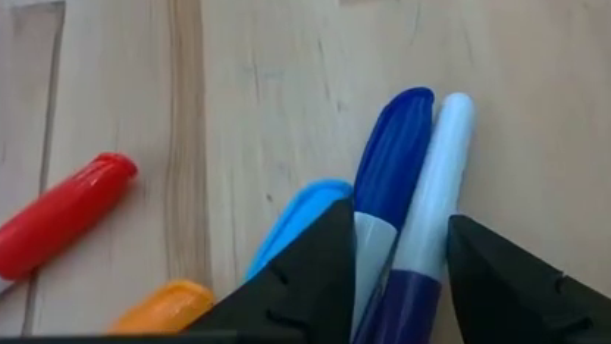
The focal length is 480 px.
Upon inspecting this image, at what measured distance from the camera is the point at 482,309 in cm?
8.2

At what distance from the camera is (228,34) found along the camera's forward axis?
14.0 cm

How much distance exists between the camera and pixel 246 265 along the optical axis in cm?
11.6

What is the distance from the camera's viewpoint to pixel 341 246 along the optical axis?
9.1 cm

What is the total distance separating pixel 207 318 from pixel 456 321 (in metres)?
0.06

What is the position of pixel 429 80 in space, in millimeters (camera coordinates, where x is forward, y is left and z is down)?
(128, -34, -25)

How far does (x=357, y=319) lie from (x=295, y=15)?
8.8cm

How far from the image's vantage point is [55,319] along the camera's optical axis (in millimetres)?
118

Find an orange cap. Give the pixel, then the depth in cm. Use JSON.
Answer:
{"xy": [163, 309], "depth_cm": 10.8}

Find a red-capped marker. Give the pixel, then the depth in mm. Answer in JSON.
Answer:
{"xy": [46, 228], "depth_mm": 117}

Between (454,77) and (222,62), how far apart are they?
66 millimetres

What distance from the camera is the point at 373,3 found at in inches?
5.46

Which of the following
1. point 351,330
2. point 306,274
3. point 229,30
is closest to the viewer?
point 306,274

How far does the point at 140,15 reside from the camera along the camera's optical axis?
14.7cm

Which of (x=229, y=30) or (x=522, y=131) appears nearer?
(x=522, y=131)

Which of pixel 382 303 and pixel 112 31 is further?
pixel 112 31

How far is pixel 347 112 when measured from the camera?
0.417 feet

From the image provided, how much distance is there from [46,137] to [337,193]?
8.2 centimetres

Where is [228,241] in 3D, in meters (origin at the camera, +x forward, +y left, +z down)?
(0.119, 0.018, 0.017)

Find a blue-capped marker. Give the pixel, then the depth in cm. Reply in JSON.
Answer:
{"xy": [395, 147], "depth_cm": 11.3}

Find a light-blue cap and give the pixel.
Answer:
(303, 213)

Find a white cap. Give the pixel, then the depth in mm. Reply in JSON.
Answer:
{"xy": [438, 169], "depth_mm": 110}
